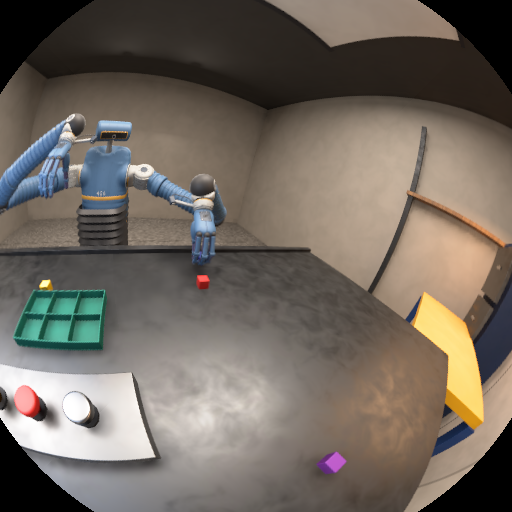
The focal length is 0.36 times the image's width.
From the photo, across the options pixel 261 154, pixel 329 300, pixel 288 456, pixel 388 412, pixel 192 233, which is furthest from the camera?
pixel 261 154

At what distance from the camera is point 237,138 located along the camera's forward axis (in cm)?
346.3

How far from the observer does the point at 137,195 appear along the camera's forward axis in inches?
117.08

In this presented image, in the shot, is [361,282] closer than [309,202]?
Yes

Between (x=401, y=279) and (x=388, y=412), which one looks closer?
(x=388, y=412)

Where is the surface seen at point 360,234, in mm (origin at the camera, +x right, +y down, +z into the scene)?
(1304, -268, 2013)

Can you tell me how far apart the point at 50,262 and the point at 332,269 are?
3.890ft

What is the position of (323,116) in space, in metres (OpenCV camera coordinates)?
(1.108, -2.289, 2.239)

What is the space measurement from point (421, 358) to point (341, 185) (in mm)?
2329

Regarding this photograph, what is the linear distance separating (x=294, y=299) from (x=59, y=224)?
4055 mm

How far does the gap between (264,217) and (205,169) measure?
1644 mm

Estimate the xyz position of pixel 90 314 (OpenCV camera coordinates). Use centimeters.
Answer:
(-32.8, 11.6, 24.3)

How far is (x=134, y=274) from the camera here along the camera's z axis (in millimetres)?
435

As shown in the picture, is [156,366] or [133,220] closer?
[156,366]

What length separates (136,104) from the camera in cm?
203.1

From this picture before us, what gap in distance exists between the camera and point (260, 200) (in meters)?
3.720

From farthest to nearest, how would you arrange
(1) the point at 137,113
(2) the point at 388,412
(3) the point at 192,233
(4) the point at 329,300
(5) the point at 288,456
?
1. (1) the point at 137,113
2. (4) the point at 329,300
3. (3) the point at 192,233
4. (2) the point at 388,412
5. (5) the point at 288,456

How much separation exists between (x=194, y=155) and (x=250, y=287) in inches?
143.46

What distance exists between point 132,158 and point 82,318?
3.657 metres

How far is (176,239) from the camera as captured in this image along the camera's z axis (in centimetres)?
273.6

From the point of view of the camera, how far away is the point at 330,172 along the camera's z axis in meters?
2.308

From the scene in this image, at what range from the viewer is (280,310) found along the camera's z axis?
48.2 centimetres

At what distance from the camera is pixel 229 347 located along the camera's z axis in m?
0.329
